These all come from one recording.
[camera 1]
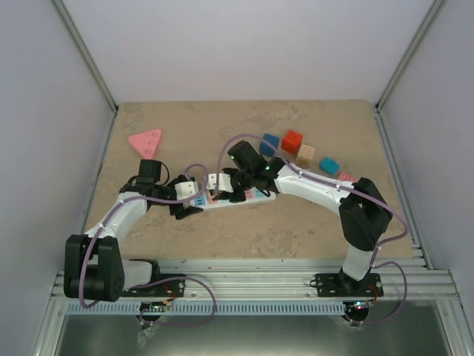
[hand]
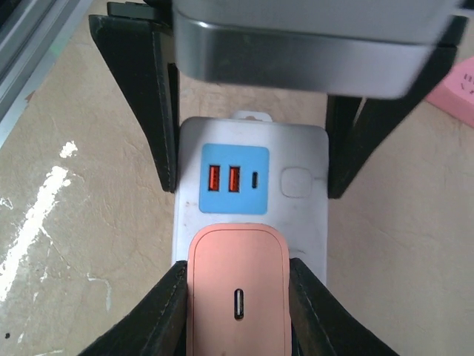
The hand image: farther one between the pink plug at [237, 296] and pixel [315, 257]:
pixel [315, 257]
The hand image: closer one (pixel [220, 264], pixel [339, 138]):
pixel [220, 264]
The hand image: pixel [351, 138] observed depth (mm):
131
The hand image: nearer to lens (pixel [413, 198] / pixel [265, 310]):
pixel [265, 310]
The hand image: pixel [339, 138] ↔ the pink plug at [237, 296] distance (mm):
103
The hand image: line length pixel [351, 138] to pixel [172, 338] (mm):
107
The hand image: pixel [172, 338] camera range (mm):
72
